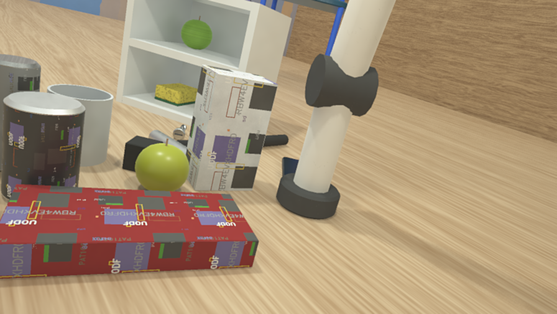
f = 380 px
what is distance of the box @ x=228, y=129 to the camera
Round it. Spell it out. fifty-three centimetres
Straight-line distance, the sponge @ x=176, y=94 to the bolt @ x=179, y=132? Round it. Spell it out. twenty-one centimetres
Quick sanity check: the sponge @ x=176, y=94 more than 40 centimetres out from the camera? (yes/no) yes
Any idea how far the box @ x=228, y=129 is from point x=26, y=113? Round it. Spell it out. twenty-four centimetres
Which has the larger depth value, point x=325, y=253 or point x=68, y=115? point x=325, y=253
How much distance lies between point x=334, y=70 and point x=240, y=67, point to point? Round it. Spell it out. thirty-three centimetres
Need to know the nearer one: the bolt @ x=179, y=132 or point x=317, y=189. point x=317, y=189
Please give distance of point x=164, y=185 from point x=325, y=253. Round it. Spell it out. twenty-two centimetres
